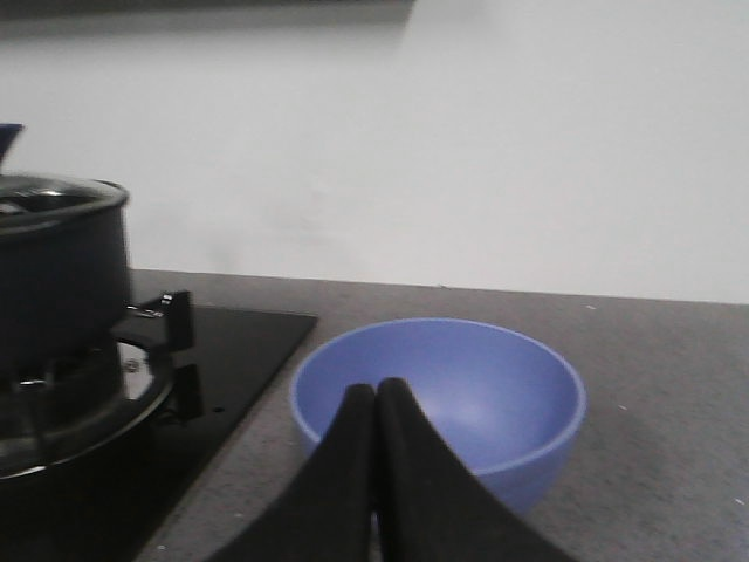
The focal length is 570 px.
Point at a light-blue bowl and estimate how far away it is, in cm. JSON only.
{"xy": [497, 392], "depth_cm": 36.6}
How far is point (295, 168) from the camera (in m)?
0.605
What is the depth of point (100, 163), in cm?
63.6
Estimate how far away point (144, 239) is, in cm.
66.2
